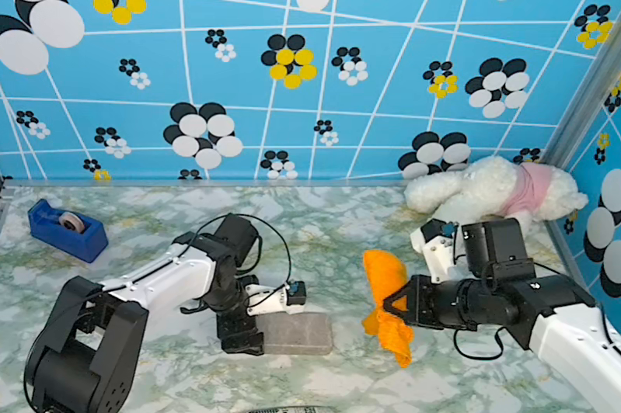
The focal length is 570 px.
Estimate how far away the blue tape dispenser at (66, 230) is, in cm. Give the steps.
Edge pixels: (28, 211), (105, 249)
True span ≈ 16.6 cm
Apparent span = √((105 - 28)² + (249 - 211)²) = 86 px
Distance from the camera = focal length × true span / apparent span = 570 × 16.6 / 86 = 110.0 cm
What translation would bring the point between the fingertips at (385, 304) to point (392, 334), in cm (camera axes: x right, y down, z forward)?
0.5, 4.0, -2.1
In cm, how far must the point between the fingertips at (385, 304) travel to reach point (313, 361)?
18.9
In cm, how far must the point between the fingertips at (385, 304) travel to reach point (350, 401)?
18.9
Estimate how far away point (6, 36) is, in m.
0.995
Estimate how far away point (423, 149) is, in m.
1.207
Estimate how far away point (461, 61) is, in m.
1.048
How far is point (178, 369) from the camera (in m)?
0.958
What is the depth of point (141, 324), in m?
0.568
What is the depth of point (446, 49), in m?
1.031
